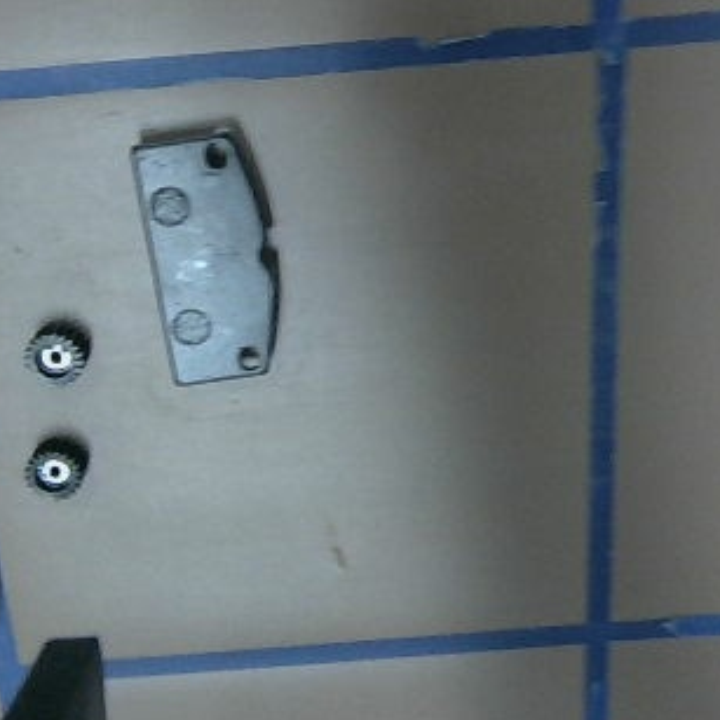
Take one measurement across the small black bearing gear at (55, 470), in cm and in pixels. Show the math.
Physical size ≈ 2.5 cm
Edge pixels: (44, 494), (71, 439)
Size in pixels = √((71 - 44)² + (494 - 439)²) = 61 px
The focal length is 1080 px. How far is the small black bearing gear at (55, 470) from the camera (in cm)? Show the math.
Depth = focal length · physical size / size in pixels = 1080 · 2.5 / 61 = 44.3 cm
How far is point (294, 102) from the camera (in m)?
0.404
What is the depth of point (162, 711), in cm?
47.9
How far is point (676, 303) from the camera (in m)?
0.431
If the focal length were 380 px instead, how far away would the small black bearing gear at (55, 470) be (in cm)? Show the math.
Depth = focal length · physical size / size in pixels = 380 · 2.5 / 61 = 15.6 cm
